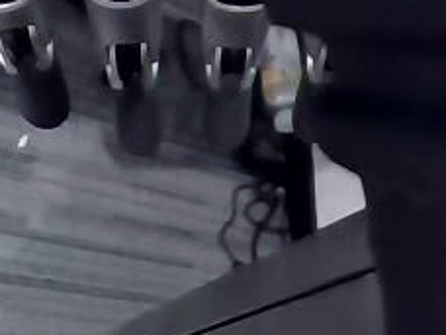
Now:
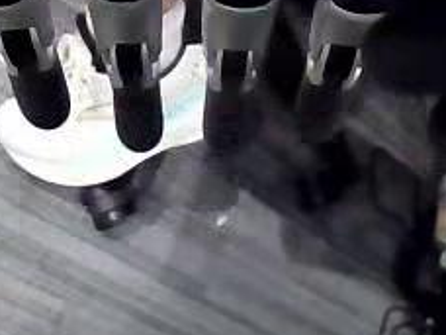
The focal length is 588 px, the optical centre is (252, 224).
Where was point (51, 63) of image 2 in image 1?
on the gripper
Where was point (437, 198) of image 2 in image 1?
[269, 61]
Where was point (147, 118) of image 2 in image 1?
moved
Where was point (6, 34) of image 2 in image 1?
on the gripper
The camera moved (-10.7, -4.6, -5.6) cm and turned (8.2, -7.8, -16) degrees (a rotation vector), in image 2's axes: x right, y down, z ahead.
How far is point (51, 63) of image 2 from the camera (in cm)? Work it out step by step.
Match in image 1: it moves with the camera, so can't triangulate
Estimated depth: about 15.0 cm
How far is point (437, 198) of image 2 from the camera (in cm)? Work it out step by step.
Match in image 1: (269, 61)
Lens distortion: small
With the camera's turn undone = (269, 61) rotated by (-8.2, 7.8, 16) degrees = (380, 168)
Disparity in x = 380 - 437 = -57 px
Pixels from centre = 380 - 252 = 128 px
Depth = (focal length * move right - pixels from centre * move ahead) / disparity = (588 * (-10.7) - 128 * (-5.6)) / (-57) = (-6291.6 - (-716.8)) / (-57) = -5574.8 / (-57) = 97.8 cm
